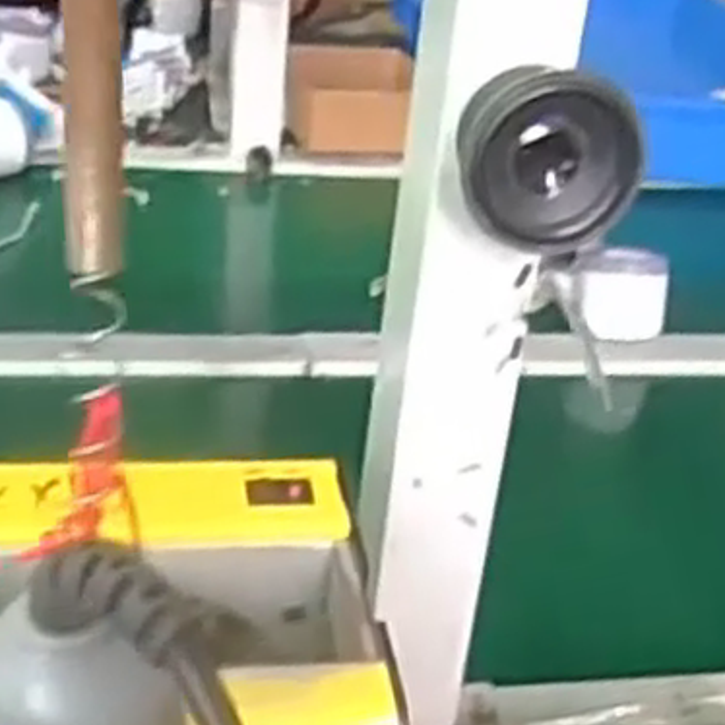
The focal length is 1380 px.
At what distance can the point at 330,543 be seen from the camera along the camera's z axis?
42.3cm

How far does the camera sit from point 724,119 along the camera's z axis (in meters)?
1.229

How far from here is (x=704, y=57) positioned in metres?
1.567

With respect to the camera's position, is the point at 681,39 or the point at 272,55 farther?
the point at 681,39

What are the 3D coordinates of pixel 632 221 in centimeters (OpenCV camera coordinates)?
(26.0, -13.5, 132.1)

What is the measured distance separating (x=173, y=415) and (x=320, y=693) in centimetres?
79.1

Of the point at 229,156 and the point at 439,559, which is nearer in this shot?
the point at 439,559

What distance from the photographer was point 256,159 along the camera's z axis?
3.679ft

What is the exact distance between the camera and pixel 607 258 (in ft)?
3.072

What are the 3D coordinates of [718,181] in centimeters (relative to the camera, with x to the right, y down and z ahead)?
(32.3, -16.4, 124.7)

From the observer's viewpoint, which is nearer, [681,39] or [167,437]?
[167,437]

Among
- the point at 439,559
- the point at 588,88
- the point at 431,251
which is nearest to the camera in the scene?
the point at 588,88

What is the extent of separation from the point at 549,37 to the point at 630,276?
0.510 m

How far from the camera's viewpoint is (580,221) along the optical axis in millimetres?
407

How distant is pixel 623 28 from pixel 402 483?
4.237ft

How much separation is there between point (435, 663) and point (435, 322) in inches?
5.63

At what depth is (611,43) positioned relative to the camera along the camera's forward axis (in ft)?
5.472

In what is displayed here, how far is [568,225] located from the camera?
40.2 centimetres

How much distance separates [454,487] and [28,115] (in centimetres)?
70.6

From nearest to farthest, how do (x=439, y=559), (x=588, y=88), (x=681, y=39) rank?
(x=588, y=88) < (x=439, y=559) < (x=681, y=39)

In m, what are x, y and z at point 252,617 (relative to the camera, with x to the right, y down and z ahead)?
(-0.034, 0.080, 0.430)

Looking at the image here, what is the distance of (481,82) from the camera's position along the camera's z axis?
0.414 metres

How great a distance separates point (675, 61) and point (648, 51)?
43 millimetres
